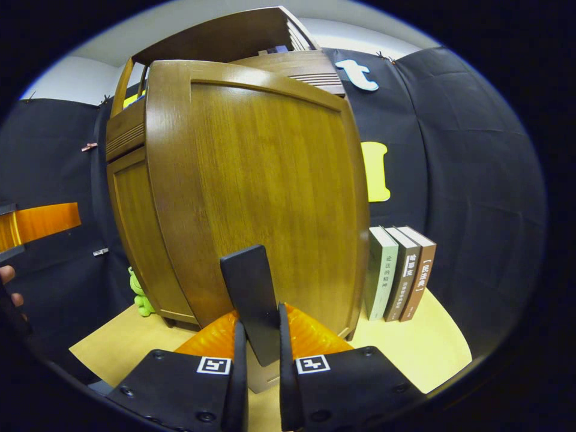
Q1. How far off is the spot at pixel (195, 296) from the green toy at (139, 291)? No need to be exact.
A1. Approximately 631 mm

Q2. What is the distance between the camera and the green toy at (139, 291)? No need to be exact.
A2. Approximately 477 mm

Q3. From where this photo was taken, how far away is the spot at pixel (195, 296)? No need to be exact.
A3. Approximately 109 mm

